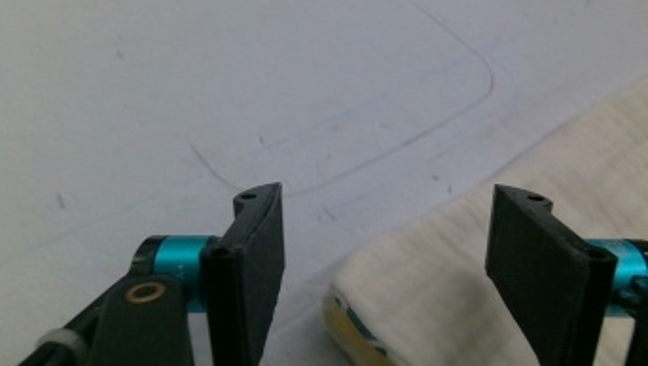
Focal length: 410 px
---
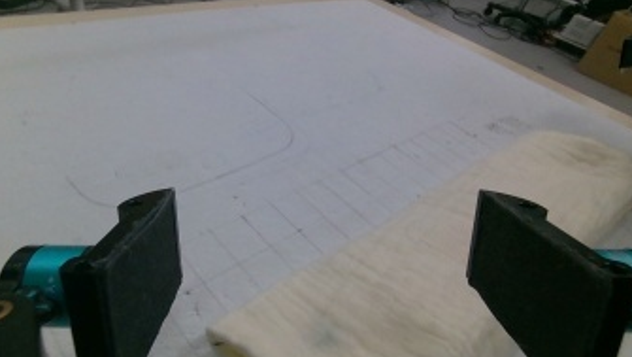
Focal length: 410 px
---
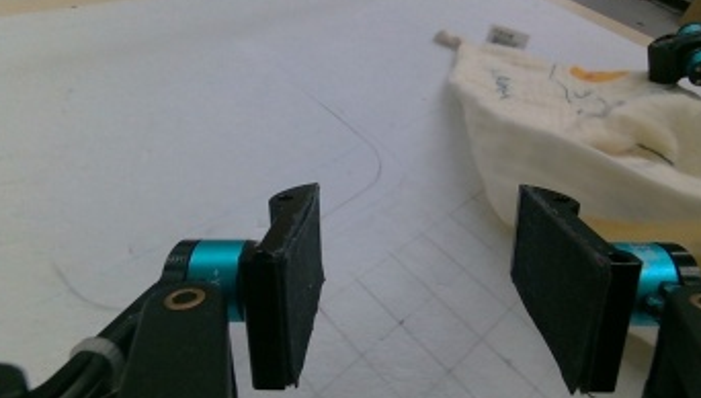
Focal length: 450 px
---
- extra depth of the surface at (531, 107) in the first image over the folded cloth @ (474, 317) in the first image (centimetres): 8
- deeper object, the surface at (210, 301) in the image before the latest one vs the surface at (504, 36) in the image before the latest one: surface at (504, 36) in the image before the latest one
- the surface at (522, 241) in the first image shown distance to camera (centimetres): 8
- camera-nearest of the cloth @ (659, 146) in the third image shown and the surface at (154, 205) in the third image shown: surface at (154, 205) in the third image shown
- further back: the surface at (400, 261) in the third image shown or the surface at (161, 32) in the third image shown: surface at (161, 32) in the third image shown
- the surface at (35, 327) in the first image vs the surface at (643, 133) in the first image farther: surface at (643, 133) in the first image
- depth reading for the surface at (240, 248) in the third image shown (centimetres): 8
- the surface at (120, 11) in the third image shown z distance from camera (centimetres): 30
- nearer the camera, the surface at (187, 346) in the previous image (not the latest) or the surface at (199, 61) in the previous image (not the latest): surface at (187, 346) in the previous image (not the latest)
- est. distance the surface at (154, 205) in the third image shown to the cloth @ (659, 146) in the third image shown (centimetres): 24
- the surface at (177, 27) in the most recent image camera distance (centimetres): 29
